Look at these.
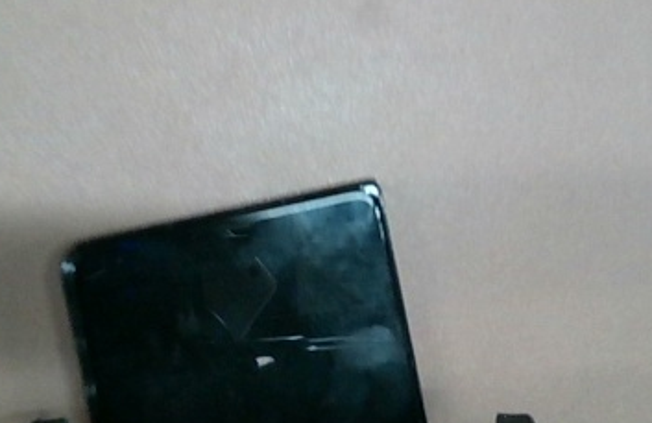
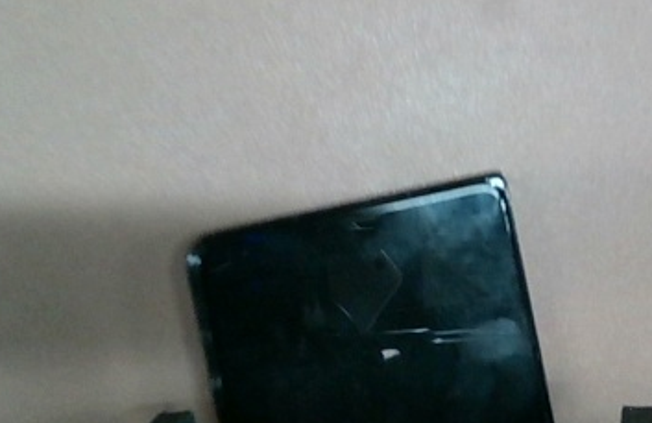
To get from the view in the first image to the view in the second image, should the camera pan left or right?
left
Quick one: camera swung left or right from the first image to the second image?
left
